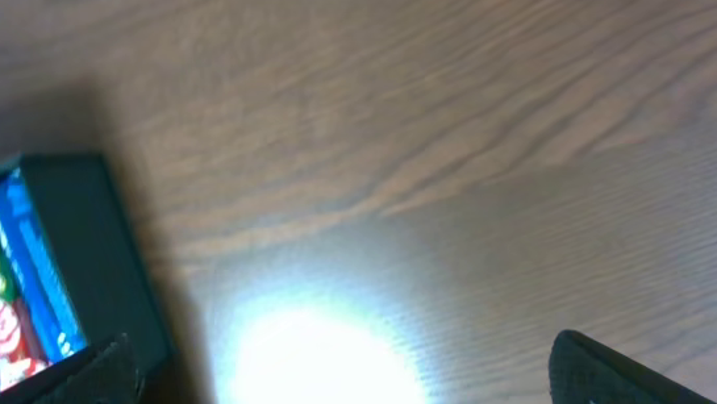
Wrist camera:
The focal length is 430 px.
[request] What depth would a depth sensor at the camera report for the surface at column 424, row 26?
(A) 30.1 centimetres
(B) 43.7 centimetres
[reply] (A)
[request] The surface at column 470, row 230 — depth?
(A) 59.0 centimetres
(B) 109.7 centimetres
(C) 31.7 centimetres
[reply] (C)
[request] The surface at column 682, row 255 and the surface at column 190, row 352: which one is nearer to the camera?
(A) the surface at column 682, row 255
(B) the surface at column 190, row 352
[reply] (A)
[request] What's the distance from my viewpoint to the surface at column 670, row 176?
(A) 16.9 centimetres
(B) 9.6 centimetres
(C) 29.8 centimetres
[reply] (C)
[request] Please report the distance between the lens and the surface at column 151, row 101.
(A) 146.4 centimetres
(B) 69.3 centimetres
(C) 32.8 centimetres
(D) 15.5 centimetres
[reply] (C)
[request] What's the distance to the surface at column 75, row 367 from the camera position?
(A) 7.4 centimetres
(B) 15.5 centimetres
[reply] (A)
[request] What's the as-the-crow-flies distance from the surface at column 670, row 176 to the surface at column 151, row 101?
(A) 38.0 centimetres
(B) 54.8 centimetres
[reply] (A)
